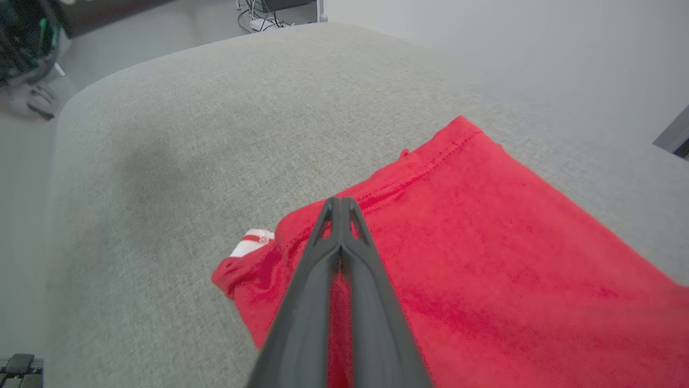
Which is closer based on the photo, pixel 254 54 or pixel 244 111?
pixel 244 111

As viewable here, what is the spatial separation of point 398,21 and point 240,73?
1.999 feet

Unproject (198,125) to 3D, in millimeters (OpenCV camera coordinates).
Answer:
(-122, -55, 223)

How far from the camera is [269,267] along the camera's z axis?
0.416 ft

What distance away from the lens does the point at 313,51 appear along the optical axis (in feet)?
1.16

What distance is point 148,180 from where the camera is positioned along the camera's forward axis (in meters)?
0.18

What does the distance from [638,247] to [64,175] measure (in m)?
0.40

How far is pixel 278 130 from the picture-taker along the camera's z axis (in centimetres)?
21.5

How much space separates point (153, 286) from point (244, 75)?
0.776 ft

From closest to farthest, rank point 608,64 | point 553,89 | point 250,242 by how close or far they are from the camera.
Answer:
point 250,242 < point 608,64 < point 553,89

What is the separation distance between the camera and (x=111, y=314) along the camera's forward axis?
0.13 metres

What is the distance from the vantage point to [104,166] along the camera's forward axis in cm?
20.2

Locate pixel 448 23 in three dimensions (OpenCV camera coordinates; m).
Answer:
(0.249, -0.395, 0.622)

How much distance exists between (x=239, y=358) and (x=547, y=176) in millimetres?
221

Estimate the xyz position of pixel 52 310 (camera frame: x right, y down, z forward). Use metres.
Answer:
(-0.154, 0.064, 0.130)

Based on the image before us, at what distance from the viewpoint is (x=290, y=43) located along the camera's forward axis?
37.9 centimetres

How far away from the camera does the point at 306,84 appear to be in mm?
274

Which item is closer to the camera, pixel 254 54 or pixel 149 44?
pixel 254 54

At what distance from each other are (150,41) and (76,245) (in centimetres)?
196.1

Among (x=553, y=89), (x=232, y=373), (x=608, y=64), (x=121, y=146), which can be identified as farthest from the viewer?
(x=553, y=89)

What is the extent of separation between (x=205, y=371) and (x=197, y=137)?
168mm

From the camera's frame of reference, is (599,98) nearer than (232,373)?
No

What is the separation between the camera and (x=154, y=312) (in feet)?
0.42
